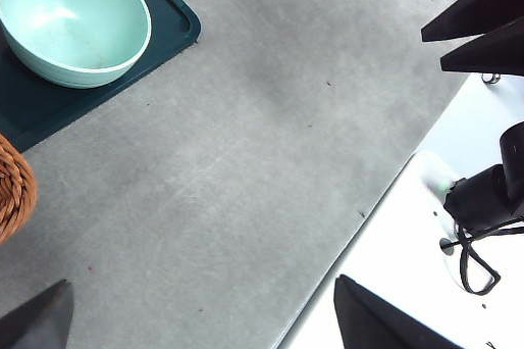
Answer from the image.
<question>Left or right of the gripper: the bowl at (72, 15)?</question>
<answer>left</answer>
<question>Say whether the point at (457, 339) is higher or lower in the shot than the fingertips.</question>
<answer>lower</answer>
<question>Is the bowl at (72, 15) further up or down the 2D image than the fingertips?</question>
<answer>up</answer>
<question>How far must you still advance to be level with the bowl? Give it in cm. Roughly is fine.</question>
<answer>34</answer>
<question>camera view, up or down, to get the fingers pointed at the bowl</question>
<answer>up</answer>
